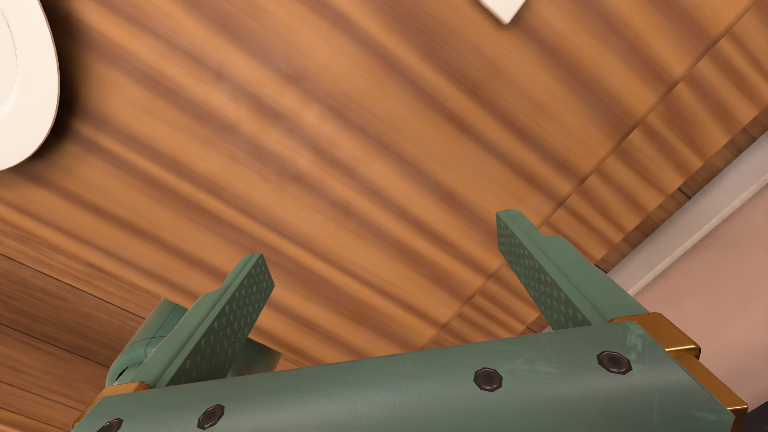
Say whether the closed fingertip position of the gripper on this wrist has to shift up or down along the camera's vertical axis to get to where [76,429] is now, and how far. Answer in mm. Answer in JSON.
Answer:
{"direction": "down", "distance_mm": 25}

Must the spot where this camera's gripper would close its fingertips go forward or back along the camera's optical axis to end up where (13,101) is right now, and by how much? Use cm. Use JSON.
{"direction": "forward", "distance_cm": 13.7}

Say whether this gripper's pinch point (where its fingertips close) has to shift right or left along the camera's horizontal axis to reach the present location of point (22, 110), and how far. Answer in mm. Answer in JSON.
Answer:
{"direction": "left", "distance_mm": 330}

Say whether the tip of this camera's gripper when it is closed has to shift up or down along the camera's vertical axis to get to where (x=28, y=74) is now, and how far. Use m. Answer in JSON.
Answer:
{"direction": "up", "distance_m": 0.141}

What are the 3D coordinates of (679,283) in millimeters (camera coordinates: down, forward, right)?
(230, 1077, 1008)

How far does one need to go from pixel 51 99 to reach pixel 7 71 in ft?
0.180

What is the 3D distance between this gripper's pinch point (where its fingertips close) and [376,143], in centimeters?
19.0

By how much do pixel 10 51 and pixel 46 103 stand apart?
55mm

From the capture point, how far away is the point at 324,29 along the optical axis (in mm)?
280

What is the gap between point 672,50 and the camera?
28.5 cm

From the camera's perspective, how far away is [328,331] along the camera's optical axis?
0.414 meters

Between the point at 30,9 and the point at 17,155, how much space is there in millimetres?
136

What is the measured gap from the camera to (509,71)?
292 millimetres

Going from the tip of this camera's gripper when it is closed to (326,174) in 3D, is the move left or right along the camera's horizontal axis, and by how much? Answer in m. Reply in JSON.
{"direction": "left", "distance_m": 0.058}

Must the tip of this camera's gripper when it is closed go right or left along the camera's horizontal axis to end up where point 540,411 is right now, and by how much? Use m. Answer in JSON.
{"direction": "right", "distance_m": 0.026}

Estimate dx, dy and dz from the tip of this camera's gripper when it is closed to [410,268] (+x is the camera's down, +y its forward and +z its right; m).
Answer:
(0.046, 0.224, 0.034)

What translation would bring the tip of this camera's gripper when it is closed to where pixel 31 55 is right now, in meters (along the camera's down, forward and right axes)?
(-0.155, 0.120, -0.302)

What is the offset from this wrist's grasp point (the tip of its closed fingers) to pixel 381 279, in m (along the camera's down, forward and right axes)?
(0.060, 0.230, -0.001)

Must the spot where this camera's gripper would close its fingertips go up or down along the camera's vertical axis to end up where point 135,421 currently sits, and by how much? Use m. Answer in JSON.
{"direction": "down", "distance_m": 0.023}

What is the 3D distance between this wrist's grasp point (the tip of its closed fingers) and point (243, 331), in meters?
0.067
